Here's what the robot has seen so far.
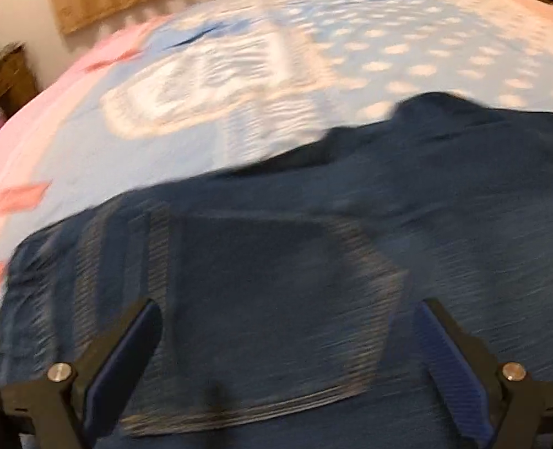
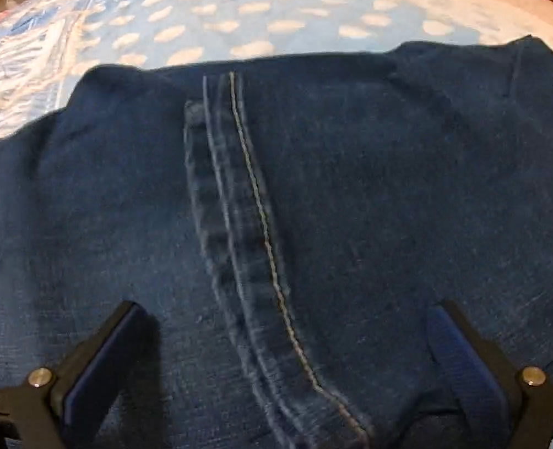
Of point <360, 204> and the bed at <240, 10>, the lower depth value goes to point <360, 204>.
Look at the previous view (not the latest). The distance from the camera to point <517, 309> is 13.1 cm.
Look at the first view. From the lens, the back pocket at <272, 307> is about 15.6 cm away.
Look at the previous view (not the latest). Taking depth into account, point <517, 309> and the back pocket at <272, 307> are 12.2 cm apart.
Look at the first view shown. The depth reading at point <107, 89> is 48.1 cm.
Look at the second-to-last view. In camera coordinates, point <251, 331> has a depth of 14.9 cm.
